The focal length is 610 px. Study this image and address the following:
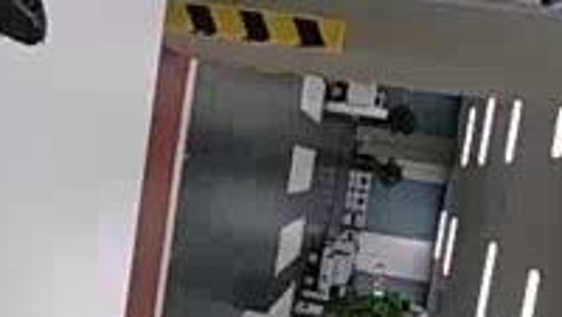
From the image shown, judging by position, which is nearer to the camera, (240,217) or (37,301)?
(37,301)

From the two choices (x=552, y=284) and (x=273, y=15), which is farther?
(x=552, y=284)

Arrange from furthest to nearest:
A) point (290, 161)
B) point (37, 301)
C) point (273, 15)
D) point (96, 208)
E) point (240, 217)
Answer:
1. point (290, 161)
2. point (240, 217)
3. point (273, 15)
4. point (96, 208)
5. point (37, 301)

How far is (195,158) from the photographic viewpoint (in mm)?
3442

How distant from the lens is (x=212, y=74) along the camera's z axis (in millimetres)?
3488

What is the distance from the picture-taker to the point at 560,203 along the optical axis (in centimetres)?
568.9

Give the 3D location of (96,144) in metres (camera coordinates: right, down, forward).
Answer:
(-0.130, -0.009, 0.433)

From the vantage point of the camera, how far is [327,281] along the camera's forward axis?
9253 mm

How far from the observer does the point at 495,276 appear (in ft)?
25.27

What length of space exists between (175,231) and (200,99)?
2.407ft

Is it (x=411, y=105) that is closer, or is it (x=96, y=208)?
(x=96, y=208)

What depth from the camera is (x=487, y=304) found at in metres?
7.77

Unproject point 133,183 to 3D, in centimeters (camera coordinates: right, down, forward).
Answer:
(-12.2, 2.1, 50.6)

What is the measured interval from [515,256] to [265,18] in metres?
5.91

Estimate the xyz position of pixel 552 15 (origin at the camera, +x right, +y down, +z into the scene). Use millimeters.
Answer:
(847, -446, 1914)

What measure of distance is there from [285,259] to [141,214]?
4387 mm

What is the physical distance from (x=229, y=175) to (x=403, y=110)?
10118 millimetres

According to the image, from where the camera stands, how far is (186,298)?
364.5 centimetres

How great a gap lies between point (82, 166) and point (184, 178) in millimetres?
2896

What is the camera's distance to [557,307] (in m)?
5.19

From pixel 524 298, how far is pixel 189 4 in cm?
549.6

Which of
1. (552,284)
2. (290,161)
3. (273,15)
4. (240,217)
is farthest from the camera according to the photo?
(290,161)

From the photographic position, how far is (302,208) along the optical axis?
7.83m
